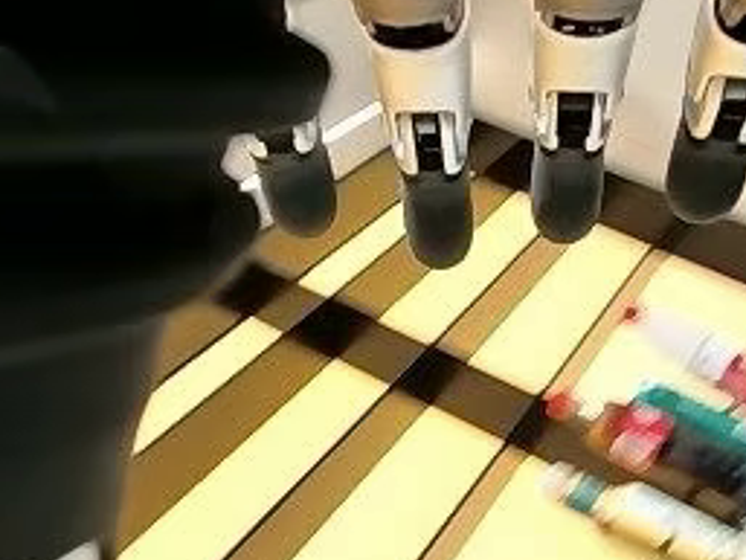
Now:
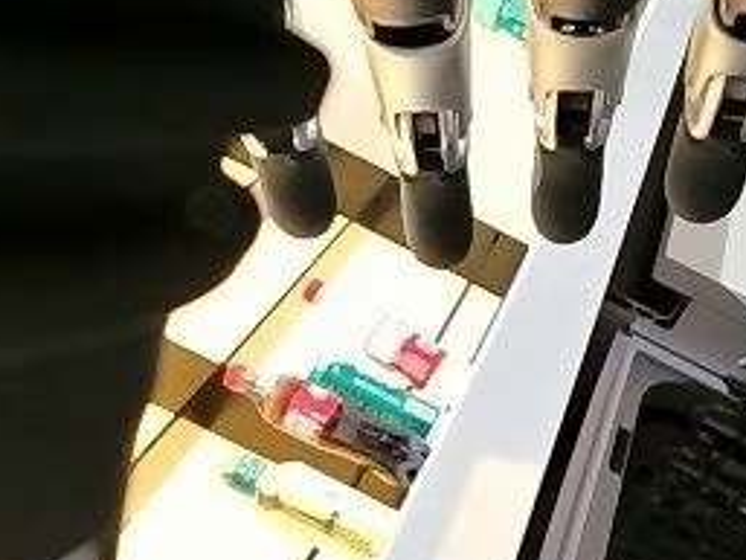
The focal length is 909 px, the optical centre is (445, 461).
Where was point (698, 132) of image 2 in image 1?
on the gripper
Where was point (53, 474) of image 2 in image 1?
on the gripper
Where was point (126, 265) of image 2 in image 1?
on the gripper
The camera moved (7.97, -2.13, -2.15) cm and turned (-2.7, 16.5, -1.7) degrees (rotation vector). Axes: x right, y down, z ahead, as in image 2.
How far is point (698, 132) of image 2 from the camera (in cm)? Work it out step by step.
In image 1: it moves with the camera, so can't triangulate
Estimated depth ≈ 15.4 cm
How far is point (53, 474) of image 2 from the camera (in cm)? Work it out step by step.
In image 1: it moves with the camera, so can't triangulate
Estimated depth ≈ 6.3 cm
